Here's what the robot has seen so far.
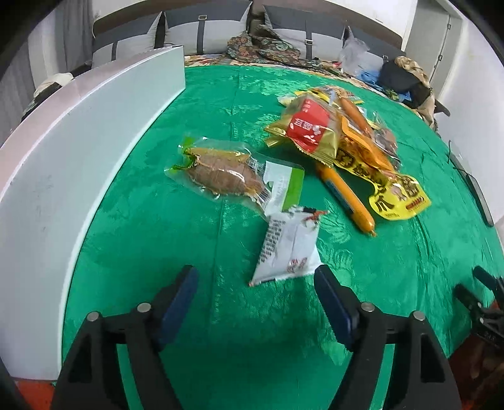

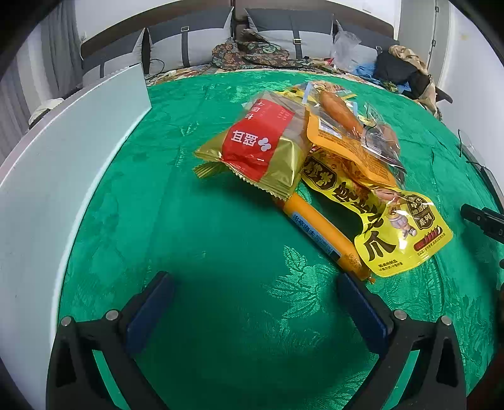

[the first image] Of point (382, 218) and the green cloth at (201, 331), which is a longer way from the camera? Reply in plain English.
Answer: Checking point (382, 218) against the green cloth at (201, 331), the farther from the camera turns out to be point (382, 218).
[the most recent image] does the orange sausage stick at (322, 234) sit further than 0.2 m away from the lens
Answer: no
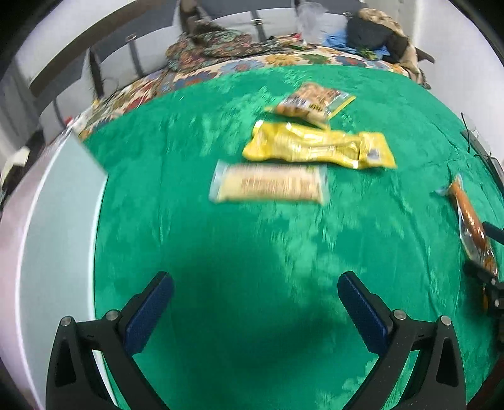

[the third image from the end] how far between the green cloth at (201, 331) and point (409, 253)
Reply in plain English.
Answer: distance from the green cloth at (201, 331) to point (409, 253) is roughly 0.208 m
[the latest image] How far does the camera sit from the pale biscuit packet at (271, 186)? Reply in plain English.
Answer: The camera's distance to the pale biscuit packet at (271, 186) comes out to 0.170 m.
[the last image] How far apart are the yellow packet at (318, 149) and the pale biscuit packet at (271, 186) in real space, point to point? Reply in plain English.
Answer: The distance of the yellow packet at (318, 149) from the pale biscuit packet at (271, 186) is about 0.069 m.
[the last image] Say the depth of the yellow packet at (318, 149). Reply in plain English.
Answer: The yellow packet at (318, 149) appears at a camera distance of 0.185 m.
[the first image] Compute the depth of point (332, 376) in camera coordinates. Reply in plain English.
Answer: The camera depth at point (332, 376) is 0.096 m.
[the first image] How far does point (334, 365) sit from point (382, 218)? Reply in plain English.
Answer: Taking depth into account, point (382, 218) and point (334, 365) are 0.152 m apart.
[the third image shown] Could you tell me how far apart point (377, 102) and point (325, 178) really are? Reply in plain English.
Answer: The actual distance between point (377, 102) and point (325, 178) is close to 0.248 m.
